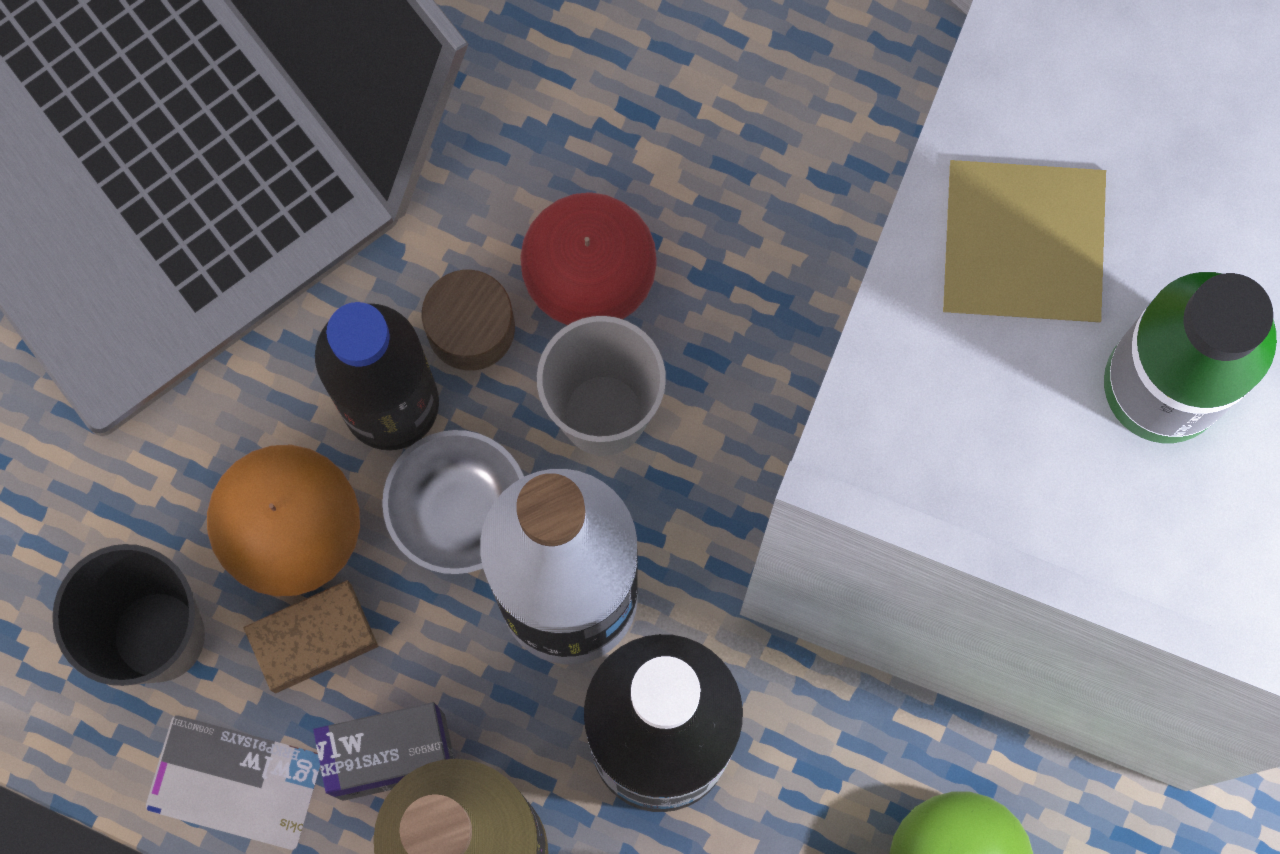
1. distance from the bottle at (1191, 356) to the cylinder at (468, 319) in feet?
1.8 ft.
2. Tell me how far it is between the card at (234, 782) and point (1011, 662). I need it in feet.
1.5 ft.
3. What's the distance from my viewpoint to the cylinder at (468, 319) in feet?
4.6 ft.
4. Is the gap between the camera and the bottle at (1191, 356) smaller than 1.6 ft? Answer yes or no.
No.
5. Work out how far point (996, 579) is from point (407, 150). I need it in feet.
1.6 ft.
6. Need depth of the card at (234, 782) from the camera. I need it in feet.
4.6 ft.
